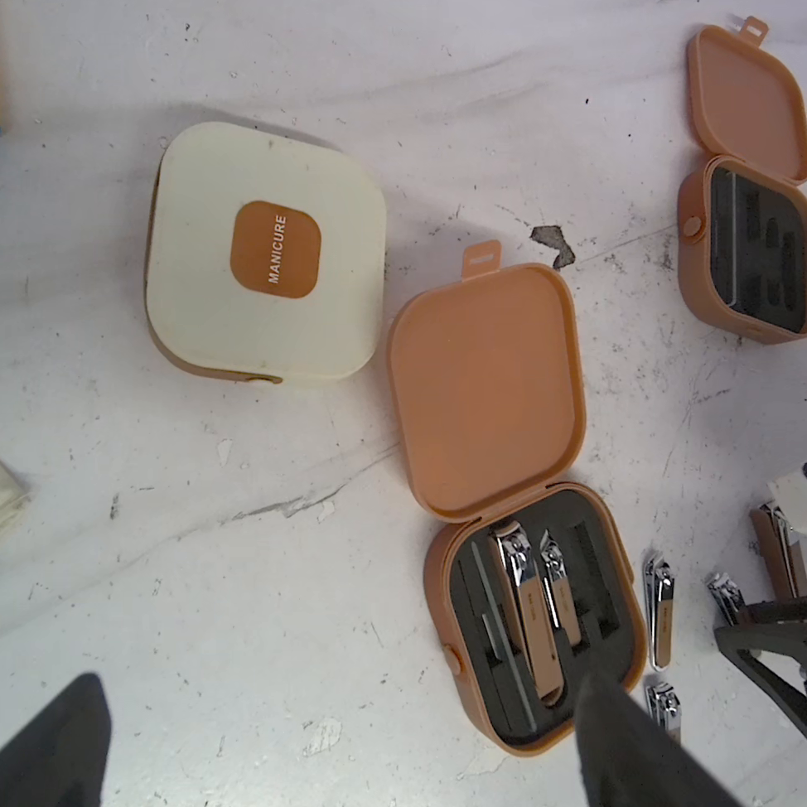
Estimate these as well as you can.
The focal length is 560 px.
Operator: Do I correct left or right to get aligned with the small clipper at 658,575? Tell me briefly.
Robot: To line up with the small clipper at 658,575, the gripper must shift right.
Operator: Please report the distance between the lens and the small clipper at 658,575. (Unit: millimetres) Tell me briefly.
Robot: The distance between the lens and the small clipper at 658,575 is 320mm.
